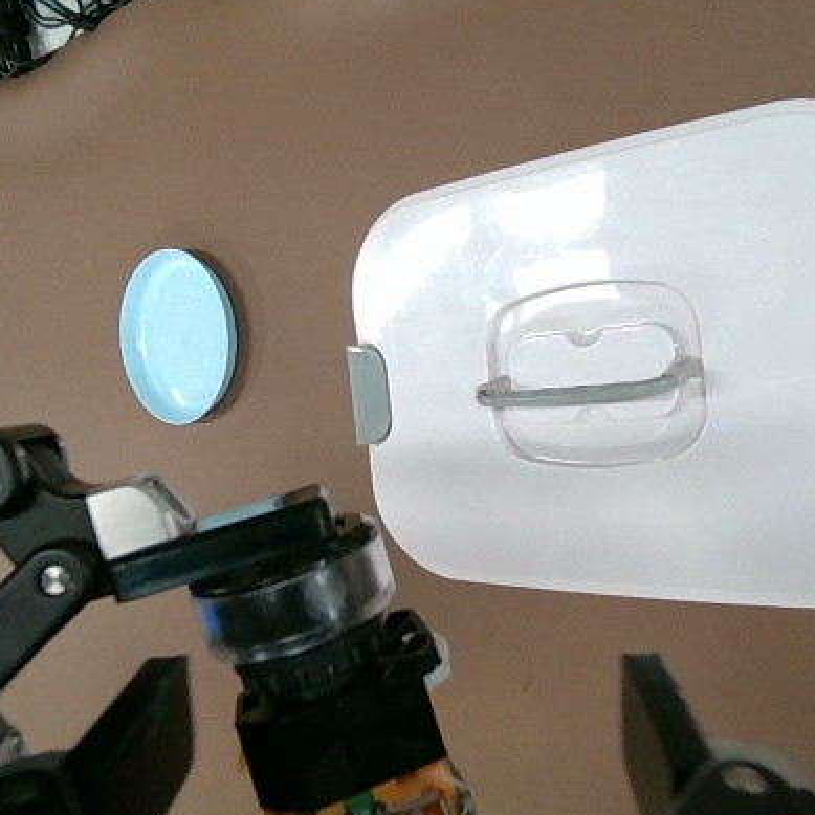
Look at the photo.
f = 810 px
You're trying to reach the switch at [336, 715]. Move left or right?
left
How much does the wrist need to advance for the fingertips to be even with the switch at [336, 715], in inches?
3.5
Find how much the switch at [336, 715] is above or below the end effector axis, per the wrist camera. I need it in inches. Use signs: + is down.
2.3
